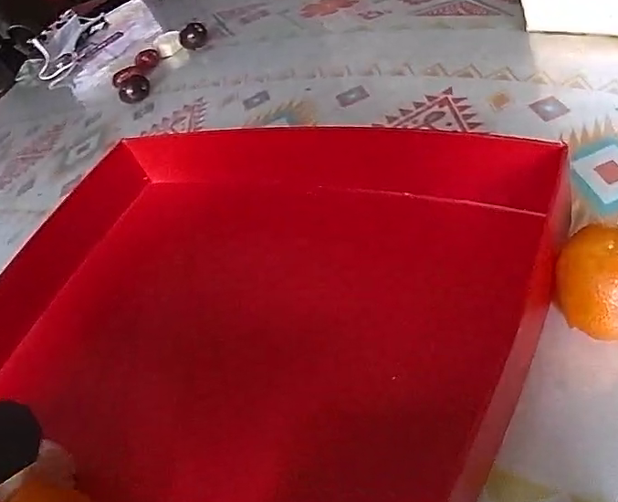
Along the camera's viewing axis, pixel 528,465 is 14 cm out.
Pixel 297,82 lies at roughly 36 cm from the camera.
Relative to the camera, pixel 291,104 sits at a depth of 34 cm.
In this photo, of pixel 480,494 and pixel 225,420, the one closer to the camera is pixel 480,494.
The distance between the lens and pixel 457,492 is 12 cm.
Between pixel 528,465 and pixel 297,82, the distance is 28 cm.
